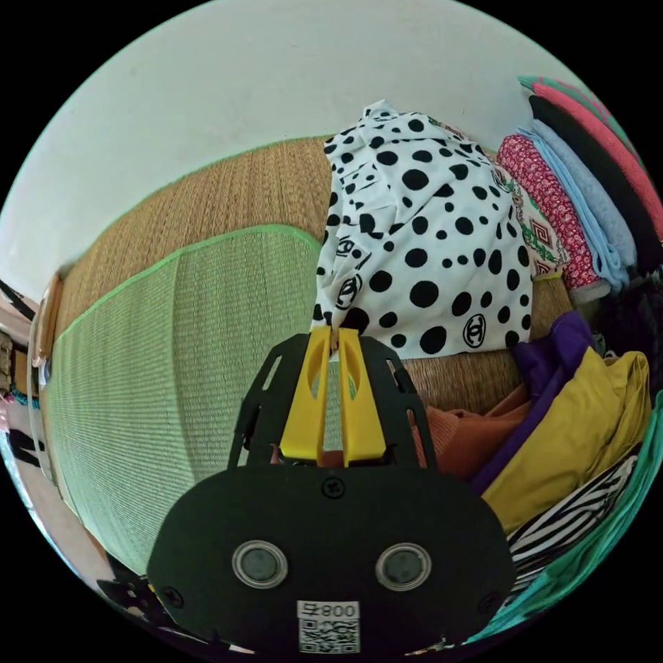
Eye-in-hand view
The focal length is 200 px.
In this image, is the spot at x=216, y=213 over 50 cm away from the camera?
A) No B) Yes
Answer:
A)
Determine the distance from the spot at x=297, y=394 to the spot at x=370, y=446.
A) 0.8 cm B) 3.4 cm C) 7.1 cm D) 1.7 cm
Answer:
B)
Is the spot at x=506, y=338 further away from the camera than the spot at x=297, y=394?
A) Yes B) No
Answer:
A)
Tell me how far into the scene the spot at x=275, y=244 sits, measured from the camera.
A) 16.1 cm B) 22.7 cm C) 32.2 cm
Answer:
B)
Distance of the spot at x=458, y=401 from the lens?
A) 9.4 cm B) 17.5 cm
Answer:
B)
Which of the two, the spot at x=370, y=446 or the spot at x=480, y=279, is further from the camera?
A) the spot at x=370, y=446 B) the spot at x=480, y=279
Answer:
B)
